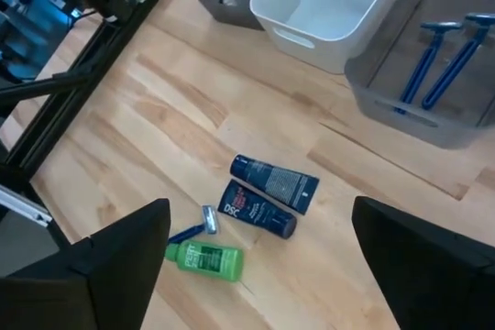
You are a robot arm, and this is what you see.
If the arm jogs its gripper a bit to the left in the camera image, does that move it away from or toward the green bottle at (x=208, y=259)? Answer: toward
Should a hand pushing the green bottle at (x=208, y=259) toward the gripper rest on its right side, camera's view? Answer: no
